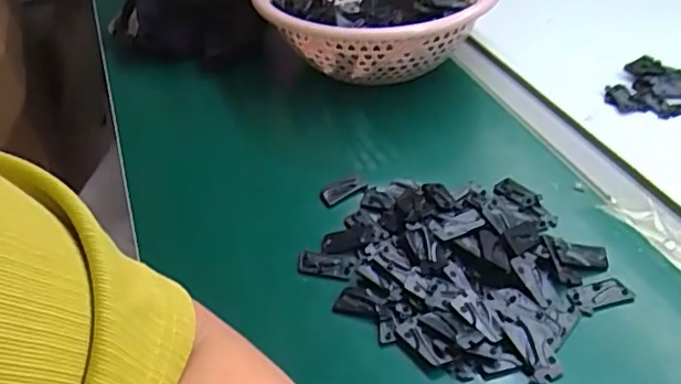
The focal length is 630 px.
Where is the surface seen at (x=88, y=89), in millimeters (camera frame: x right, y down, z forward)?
(-414, -168, 1046)

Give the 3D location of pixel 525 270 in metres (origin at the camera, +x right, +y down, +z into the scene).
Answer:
(0.105, 0.045, 0.361)

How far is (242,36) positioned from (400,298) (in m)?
0.309

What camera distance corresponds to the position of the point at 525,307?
343 mm

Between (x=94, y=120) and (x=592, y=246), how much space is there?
0.934 m

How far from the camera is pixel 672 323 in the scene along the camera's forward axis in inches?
13.52

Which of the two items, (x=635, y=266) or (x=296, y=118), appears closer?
(x=635, y=266)

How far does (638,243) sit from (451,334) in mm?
141

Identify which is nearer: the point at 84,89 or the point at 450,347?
the point at 450,347

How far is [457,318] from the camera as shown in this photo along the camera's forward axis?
1.120 ft

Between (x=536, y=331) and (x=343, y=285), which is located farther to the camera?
(x=343, y=285)

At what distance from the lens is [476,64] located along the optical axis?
1.761 feet

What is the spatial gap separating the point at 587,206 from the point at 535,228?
0.160ft

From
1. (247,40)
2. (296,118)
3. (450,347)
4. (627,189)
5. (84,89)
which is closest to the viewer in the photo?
(450,347)

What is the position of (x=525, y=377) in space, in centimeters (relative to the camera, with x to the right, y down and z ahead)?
(9.4, 9.5, 32.3)

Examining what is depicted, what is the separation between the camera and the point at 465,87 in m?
0.540

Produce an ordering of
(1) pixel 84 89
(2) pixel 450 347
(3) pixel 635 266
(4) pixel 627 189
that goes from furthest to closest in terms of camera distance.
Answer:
(1) pixel 84 89
(4) pixel 627 189
(3) pixel 635 266
(2) pixel 450 347

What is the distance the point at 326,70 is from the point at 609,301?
278mm

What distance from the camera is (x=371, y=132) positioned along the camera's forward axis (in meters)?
0.622

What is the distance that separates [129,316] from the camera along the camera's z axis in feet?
0.698

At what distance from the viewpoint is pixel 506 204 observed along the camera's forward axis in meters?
0.410

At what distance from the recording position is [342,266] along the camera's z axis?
384mm

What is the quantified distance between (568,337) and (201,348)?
199 millimetres
